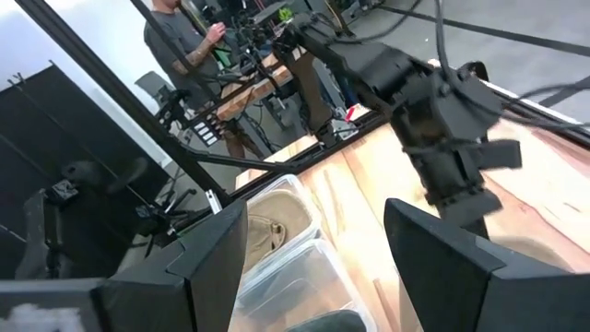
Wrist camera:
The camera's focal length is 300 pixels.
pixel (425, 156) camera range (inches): 13.5
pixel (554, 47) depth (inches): 75.5
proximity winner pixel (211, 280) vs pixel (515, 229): pixel (211, 280)
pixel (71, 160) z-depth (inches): 100.4
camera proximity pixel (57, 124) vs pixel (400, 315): pixel (400, 315)
